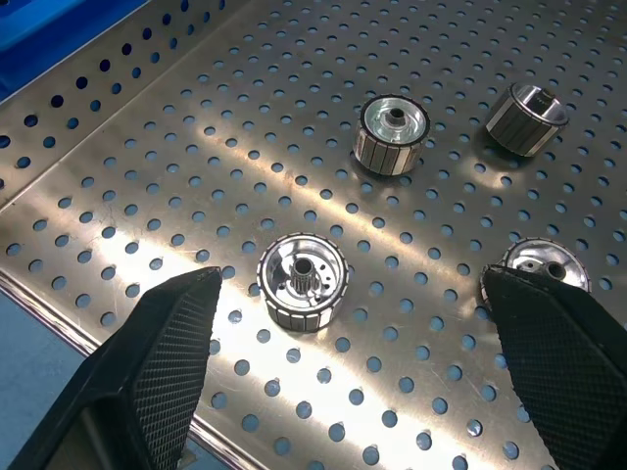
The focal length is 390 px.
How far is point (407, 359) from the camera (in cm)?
17.5
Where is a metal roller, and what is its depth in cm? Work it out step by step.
Pixel: (393, 127)
Endpoints: (377, 172), (403, 97)
Span in the image = sqrt((403 - 377)^2 + (172 - 97)^2) = 79 px
Real span ≈ 4.3 cm
Depth = focal length * real span / span in the image = 390 * 4.3 / 79 = 21.2 cm
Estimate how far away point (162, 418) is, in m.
0.067
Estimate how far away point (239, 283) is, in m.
0.188
